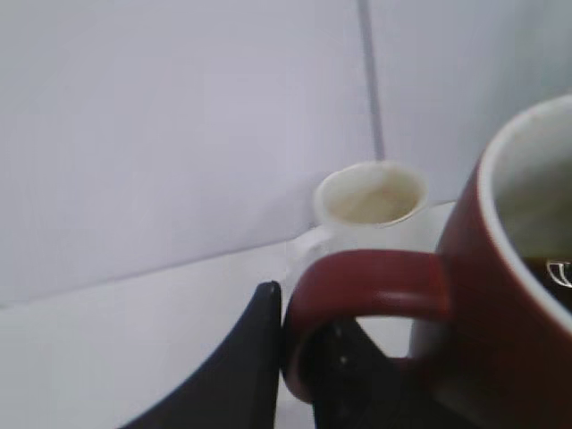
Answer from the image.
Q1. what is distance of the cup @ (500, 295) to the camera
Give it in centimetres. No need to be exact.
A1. About 7 cm

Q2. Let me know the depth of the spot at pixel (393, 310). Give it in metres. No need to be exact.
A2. About 0.09 m

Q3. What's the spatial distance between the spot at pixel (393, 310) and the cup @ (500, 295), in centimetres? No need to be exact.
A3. About 2 cm

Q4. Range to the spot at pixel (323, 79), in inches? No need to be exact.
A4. About 14 in

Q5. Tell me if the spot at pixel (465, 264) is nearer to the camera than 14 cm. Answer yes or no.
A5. Yes

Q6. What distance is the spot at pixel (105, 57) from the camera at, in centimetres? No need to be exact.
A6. About 31 cm

